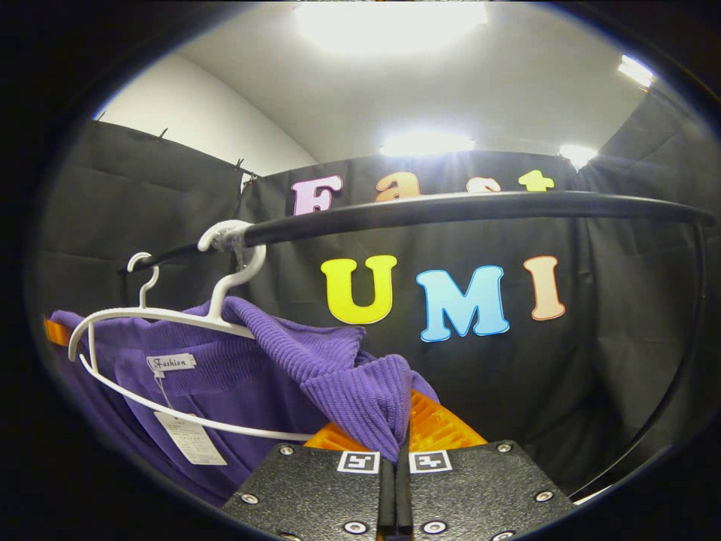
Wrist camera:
Query: Depth to the surface at 363,116, please. Round it. Write numbers in words.
Result: two hundred eleven centimetres
Query: please estimate depth for the surface at 509,356
Round it. Write numbers in words.
Result: seventy-six centimetres
Query: Work out which of the surface at 345,152 and the surface at 503,299 is closer to the camera.
Result: the surface at 503,299
Query: How far is the surface at 348,104 from where the picture was taken? Round it. Write numbers in words.
Result: one hundred ninety centimetres
Query: What's the depth to the surface at 551,341? Round it. Write numbers in words.
Result: seventy-one centimetres
Query: From this vantage point, how far off is the surface at 384,160? Round it. Write numbers in words.
Result: one hundred seven centimetres
